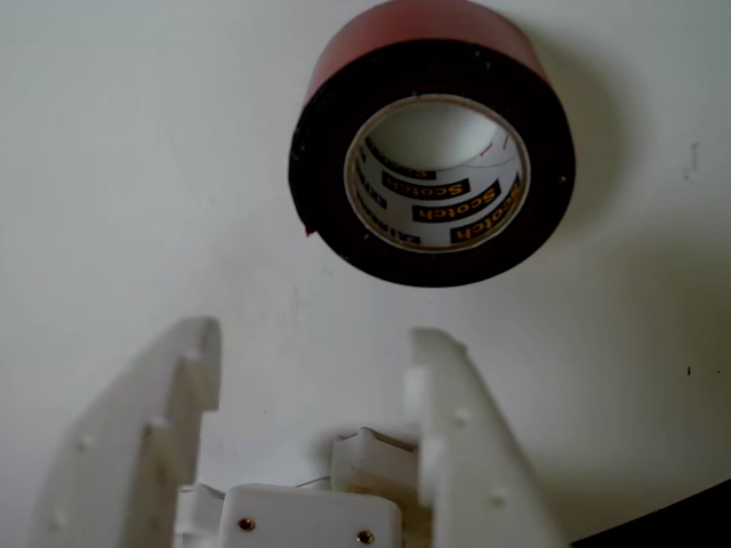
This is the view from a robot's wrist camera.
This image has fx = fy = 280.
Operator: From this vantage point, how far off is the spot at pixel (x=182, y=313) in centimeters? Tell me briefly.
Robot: Around 20.7 centimeters.
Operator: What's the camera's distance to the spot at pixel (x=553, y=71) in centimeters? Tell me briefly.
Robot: Its depth is about 14.9 centimeters.
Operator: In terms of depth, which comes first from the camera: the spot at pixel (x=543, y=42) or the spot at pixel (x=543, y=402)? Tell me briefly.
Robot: The spot at pixel (x=543, y=42) is closest.
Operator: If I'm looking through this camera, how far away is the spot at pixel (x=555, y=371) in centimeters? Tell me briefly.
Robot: The spot at pixel (x=555, y=371) sits about 20.4 centimeters away.
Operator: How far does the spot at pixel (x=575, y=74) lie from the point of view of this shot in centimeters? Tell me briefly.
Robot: It's roughly 15.0 centimeters from the lens.
